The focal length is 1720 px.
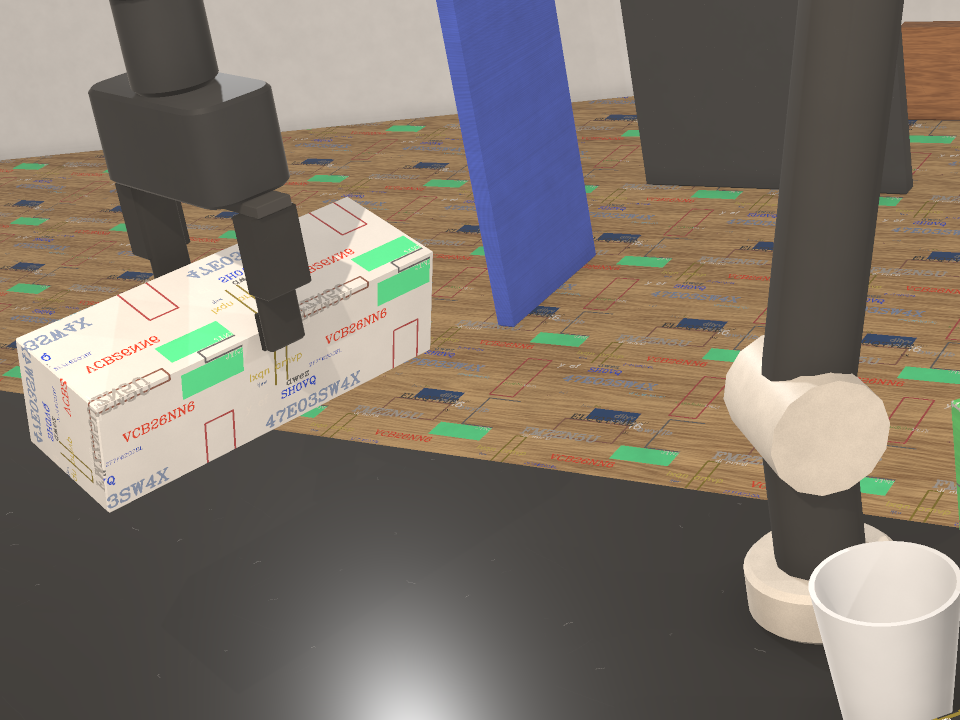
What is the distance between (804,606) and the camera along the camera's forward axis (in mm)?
1008

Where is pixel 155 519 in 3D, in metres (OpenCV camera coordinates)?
(-0.248, 0.122, 1.309)

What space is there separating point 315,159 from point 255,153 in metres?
3.694

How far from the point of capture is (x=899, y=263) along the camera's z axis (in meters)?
3.255

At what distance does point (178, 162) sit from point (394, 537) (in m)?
0.462

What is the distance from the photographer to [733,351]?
3048mm

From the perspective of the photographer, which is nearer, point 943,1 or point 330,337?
point 330,337

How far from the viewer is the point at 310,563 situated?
47.63 inches

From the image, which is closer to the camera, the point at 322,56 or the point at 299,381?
the point at 299,381

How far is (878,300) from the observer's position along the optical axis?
312.8 centimetres

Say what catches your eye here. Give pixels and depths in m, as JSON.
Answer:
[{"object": "box", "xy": [205, 359], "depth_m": 0.844}]

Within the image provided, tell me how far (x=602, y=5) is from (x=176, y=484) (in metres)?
3.241

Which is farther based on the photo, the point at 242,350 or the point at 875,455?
the point at 875,455

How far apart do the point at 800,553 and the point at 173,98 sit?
456mm

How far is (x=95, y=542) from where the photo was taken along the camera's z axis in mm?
1293

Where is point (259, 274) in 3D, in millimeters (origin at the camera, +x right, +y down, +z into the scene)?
(-107, -41, 833)

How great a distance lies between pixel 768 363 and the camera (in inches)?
38.56

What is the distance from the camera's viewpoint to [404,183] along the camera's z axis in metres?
4.181
